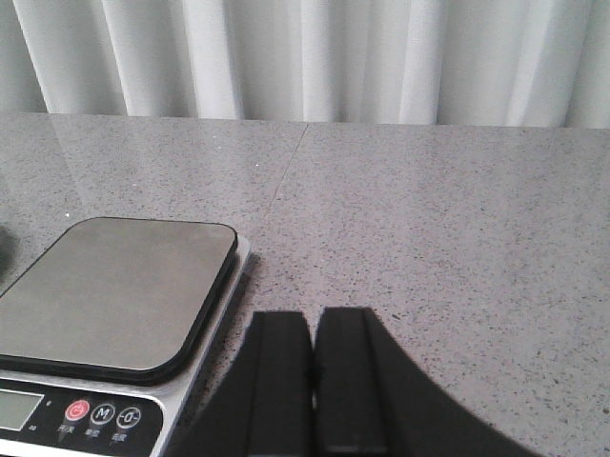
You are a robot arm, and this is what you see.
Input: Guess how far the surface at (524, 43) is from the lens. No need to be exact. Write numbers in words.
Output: fifty-eight centimetres
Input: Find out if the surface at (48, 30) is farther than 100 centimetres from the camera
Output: no
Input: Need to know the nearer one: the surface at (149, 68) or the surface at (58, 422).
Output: the surface at (58, 422)
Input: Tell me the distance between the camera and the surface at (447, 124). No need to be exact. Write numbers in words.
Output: sixty-three centimetres
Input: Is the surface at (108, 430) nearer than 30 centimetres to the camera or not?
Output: yes
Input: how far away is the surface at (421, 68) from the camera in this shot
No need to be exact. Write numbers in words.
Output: fifty-nine centimetres
